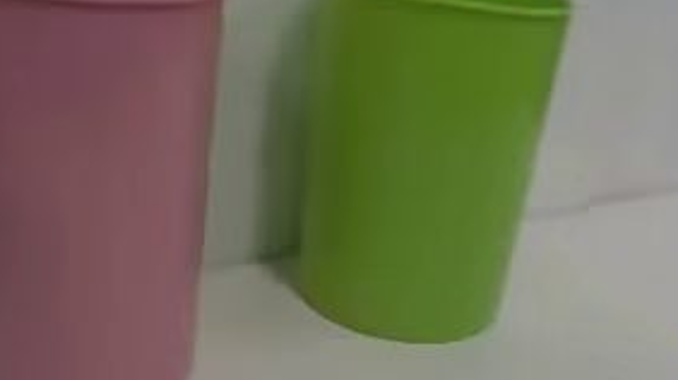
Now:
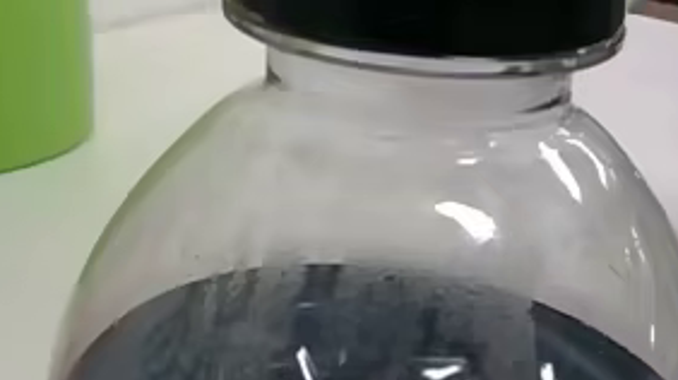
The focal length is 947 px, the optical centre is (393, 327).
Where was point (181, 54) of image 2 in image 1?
[554, 256]
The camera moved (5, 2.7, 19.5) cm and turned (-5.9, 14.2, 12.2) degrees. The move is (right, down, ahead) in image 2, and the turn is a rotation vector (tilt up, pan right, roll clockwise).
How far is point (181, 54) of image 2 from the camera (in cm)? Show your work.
Same point in image 1: (554, 256)
Lens distortion: small
Corrected for the turn = (554, 256) rotated by (5.9, -14.2, -12.2) degrees = (291, 150)
Shift in x = 291 - 181 = 110 px
Pixels from centre = 291 - 393 = -102 px
Depth = (focal length * move right - pixels from centre * move ahead) / shift = (947 * 5 - (-102) * 19.5) / 110 = (4735 - (-1989)) / 110 = 6724 / 110 = 61.1 cm
